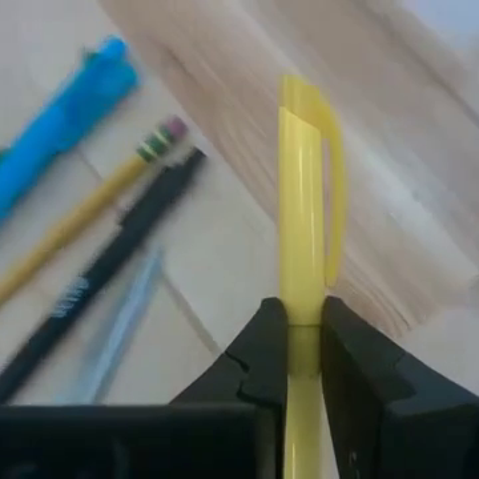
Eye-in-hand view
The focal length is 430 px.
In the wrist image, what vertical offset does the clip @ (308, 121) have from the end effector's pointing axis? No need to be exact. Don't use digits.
two inches up

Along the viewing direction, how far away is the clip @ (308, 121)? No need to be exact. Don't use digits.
four inches

